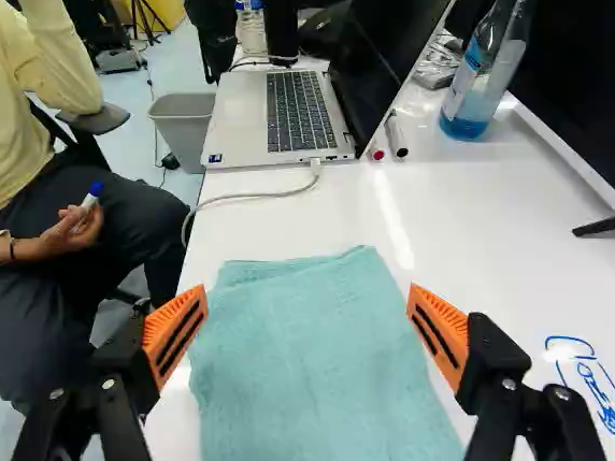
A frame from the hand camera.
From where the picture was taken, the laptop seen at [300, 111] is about 44.8 centimeters away.
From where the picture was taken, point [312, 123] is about 42.4 centimeters away.
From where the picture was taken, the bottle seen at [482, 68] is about 34.7 centimeters away.
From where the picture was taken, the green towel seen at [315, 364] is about 19.9 centimeters away.
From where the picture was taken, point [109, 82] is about 238.1 centimeters away.
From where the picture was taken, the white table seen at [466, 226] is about 30.7 centimeters away.
